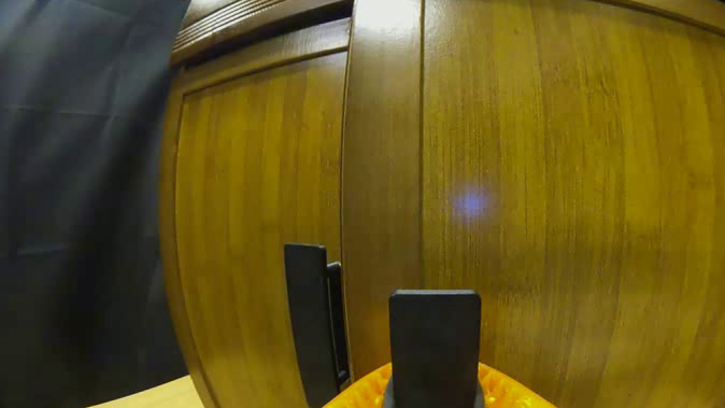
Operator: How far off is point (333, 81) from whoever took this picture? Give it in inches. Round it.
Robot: 9 in
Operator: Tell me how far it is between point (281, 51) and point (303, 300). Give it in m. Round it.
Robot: 0.22 m
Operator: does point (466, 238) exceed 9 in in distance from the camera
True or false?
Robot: false
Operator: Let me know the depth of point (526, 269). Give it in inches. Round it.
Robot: 6 in
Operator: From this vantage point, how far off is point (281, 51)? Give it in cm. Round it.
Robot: 26 cm
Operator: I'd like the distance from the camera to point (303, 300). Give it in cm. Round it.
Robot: 19 cm
